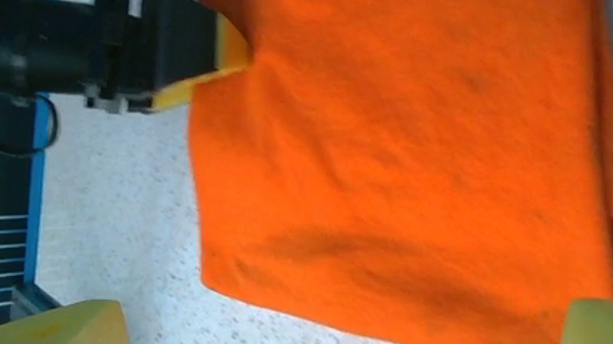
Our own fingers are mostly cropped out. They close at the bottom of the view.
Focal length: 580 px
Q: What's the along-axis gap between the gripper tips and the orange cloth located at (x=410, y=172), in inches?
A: 6.9
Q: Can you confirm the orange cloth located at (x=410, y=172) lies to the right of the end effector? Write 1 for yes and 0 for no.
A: 1
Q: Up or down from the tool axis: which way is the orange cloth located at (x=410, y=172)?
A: down
